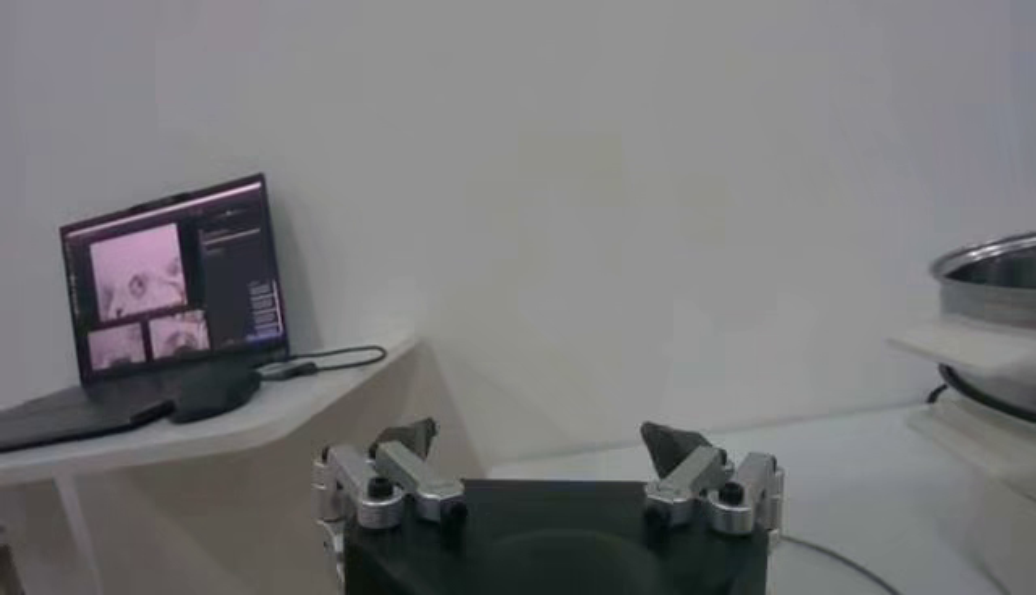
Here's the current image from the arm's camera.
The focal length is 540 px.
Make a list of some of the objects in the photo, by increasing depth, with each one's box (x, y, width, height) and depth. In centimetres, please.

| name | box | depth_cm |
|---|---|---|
| black cable | [939, 365, 97, 57] | 35.8 |
| metal pot | [931, 233, 105, 95] | 39.1 |
| black laptop | [0, 175, 288, 276] | 74.0 |

